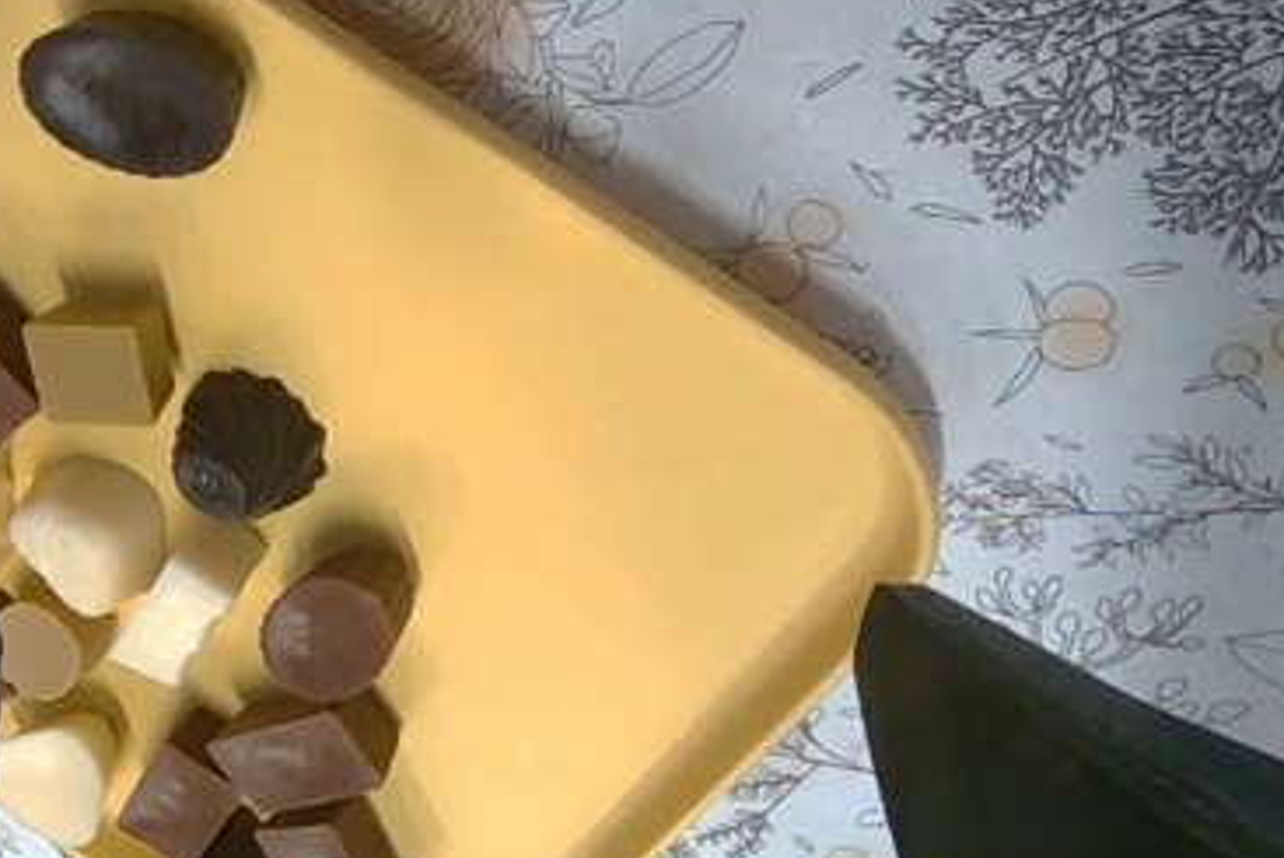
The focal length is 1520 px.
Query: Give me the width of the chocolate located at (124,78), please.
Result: Approximately 0.036 meters.
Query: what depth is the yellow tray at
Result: Approximately 0.267 meters.
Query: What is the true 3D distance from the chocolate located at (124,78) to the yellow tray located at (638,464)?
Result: Approximately 0.108 meters.
